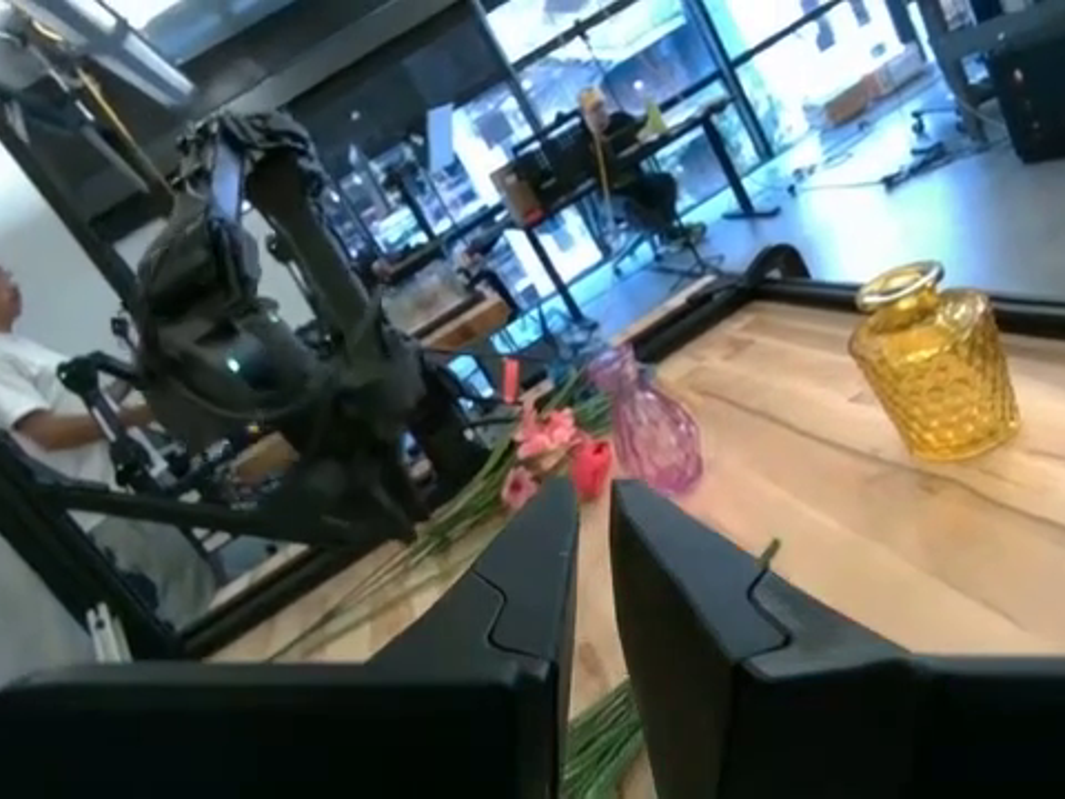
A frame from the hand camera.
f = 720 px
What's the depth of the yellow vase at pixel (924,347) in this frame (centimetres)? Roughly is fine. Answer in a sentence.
Looking through the camera, the yellow vase at pixel (924,347) is about 37 centimetres away.
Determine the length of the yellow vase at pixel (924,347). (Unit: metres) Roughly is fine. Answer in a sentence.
From one end to the other, the yellow vase at pixel (924,347) is roughly 0.11 metres.
